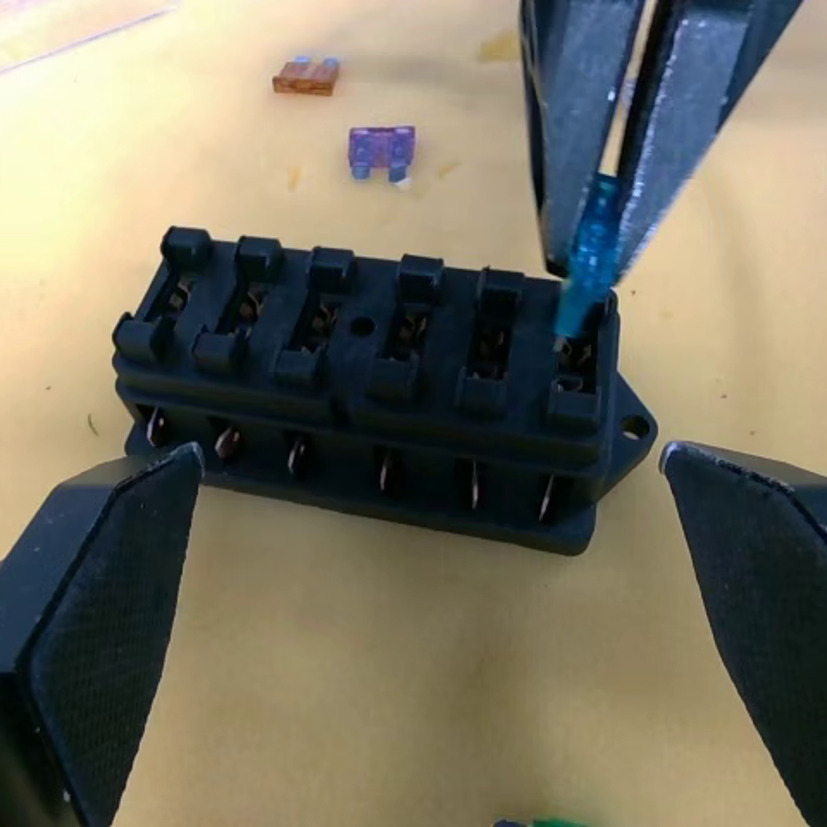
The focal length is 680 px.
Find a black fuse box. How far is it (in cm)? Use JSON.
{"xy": [402, 391], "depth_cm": 11.8}
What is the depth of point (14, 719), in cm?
5.7
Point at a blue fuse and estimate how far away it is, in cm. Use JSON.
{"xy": [595, 257], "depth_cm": 9.2}
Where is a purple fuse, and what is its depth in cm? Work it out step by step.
Location: (373, 145)
Endpoints: (348, 154), (412, 154)
Apparent size = 412 - 348 = 64 px
True size ≈ 1.9 cm
Depth = focal length * true size / apparent size = 680 * 1.9 / 64 = 20.2 cm
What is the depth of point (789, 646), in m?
0.072
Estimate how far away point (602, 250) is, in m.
0.091
